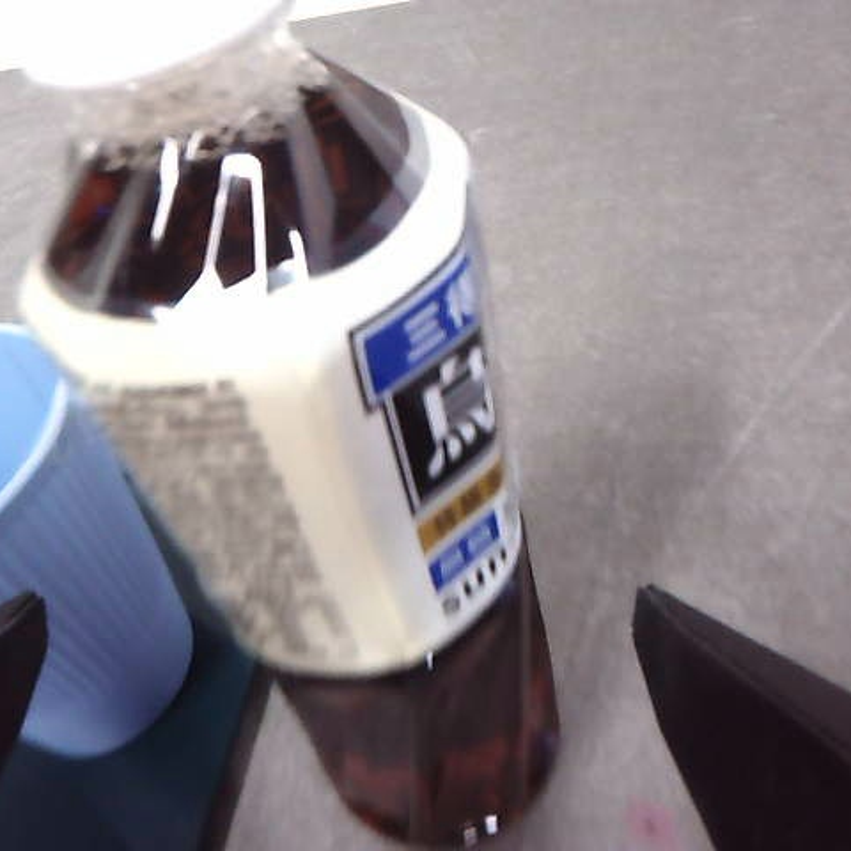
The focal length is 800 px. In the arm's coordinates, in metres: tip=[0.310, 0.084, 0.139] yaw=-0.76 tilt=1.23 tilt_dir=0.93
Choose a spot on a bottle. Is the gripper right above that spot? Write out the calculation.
Bottle: at (307, 445)
Spot straight below the gripper: (345, 615)
Gap right in the picture ≈ 0.008 m (measured in the arm's xy plane; from this camera angle, the point appears left of the landing spot)
Gap up in the picture ≈ -0.004 m
Picture right, in the arm's axes = (cos(yaw), sin(yaw)) = (cos(-0.76), sin(-0.76)) = (0.725, -0.689)
Picture up, in the arm's axes = (-sin(yaw), cos(yaw)) = (0.689, 0.725)
Move = gap right * picture right + gap up * picture up = 0.008 * (0.725, -0.689) + (-0.004) * (0.689, 0.725) = (0.003, -0.008) m
New position = tip + move = (0.310, 0.084) + (0.003, -0.008) = (0.313, 0.076) m
Distance to move = sqrt(0.003^2 + (-0.008)^2) = 0.009 m
Lined up (within 0.02 m)? 0.009 < 0.02, so yes
